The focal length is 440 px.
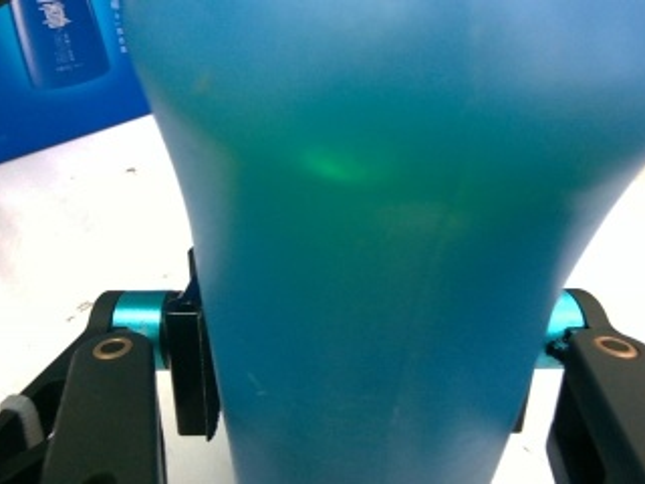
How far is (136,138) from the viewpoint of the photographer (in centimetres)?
37.6

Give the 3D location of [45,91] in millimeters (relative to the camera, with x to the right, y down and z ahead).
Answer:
(-222, -121, 332)

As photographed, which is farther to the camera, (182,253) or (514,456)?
(182,253)

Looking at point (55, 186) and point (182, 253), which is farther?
point (55, 186)

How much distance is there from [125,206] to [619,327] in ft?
0.968

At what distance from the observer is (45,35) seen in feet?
1.034

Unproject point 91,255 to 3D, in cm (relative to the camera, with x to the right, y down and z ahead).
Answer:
(-13.6, 0.8, 24.8)

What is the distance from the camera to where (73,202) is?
0.954 ft

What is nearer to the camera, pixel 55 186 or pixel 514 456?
pixel 514 456

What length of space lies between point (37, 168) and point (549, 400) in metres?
0.368

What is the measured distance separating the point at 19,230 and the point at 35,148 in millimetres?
119

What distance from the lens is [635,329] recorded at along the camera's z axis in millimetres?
227

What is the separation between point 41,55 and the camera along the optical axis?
0.319 meters

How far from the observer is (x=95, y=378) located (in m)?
0.059

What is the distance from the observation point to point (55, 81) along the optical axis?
336 mm

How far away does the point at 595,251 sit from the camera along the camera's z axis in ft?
0.907

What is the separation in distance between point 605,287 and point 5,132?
0.424m

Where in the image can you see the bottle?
[426,232]
